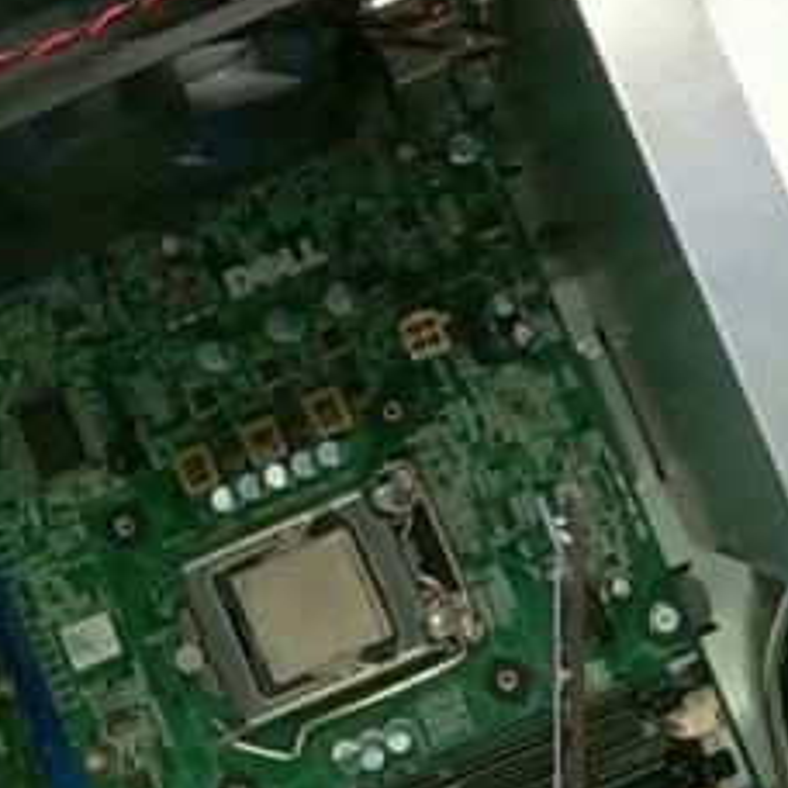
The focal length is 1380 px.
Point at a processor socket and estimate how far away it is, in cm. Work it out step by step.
Pixel: (330, 606)
Endpoints: (208, 666), (451, 551)
Size in the image = √((451 − 208)² + (666 − 551)²) = 269 px
Actual size ≈ 6.8 cm
Depth = focal length × actual size / size in the image = 1380 × 6.8 / 269 = 34.9 cm
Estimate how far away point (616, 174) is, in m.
0.243
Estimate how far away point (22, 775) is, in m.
0.321
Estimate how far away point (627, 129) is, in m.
0.218
